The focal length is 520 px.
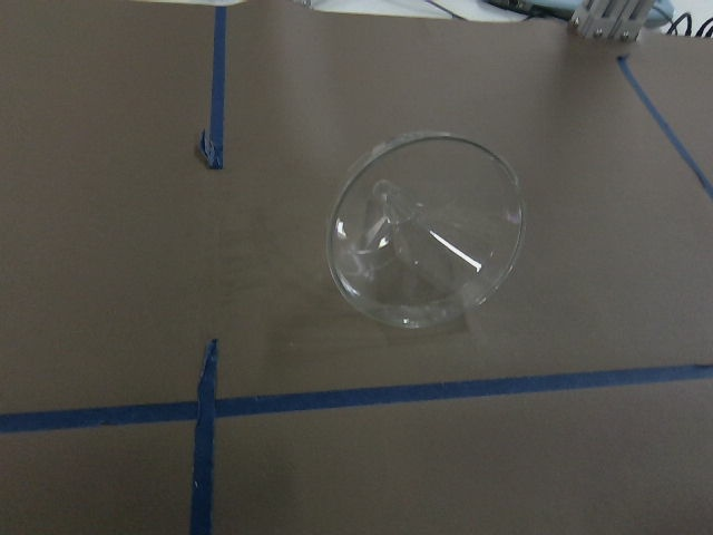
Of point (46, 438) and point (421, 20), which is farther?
point (421, 20)

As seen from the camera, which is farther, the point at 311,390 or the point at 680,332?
the point at 680,332

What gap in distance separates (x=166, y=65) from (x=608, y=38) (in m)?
0.435

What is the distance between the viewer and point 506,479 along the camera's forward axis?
0.265 meters

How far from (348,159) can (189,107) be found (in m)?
0.129

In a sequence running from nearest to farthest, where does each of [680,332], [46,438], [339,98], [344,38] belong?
[46,438] < [680,332] < [339,98] < [344,38]

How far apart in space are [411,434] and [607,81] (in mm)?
406

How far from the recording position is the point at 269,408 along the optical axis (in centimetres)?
27.1

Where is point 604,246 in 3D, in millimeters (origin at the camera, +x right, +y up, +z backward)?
(176, 17, -369)

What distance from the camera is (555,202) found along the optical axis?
0.390m

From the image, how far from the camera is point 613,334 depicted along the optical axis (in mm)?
326

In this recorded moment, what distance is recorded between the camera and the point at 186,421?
0.261 metres

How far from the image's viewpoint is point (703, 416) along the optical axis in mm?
301

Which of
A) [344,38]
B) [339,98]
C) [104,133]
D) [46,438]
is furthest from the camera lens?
[344,38]

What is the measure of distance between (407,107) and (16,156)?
0.290m

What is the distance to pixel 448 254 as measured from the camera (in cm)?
34.4

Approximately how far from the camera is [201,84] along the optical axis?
415 mm

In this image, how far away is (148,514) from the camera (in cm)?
23.5

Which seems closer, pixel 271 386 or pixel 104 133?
pixel 271 386

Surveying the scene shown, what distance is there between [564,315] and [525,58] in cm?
29.1

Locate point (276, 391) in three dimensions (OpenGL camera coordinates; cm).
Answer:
(-4.3, -6.5, -27.6)

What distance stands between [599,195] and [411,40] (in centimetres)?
22.9

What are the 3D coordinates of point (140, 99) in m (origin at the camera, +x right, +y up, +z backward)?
(-0.165, 0.131, -0.396)
